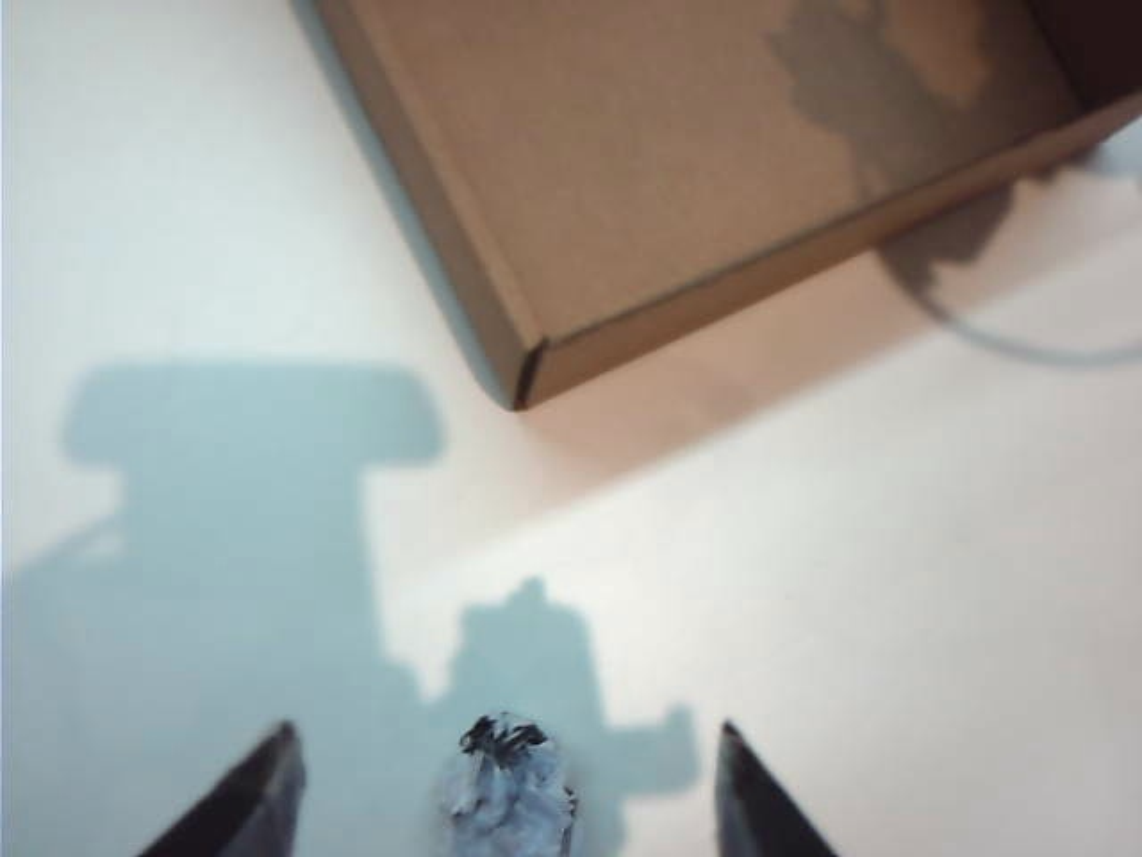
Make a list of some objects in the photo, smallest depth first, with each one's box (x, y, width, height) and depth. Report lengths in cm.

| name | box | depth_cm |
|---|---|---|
| crumpled plastic wrapper | [441, 712, 135, 145] | 18.8 |
| brown cardboard box | [319, 0, 823, 407] | 22.8 |

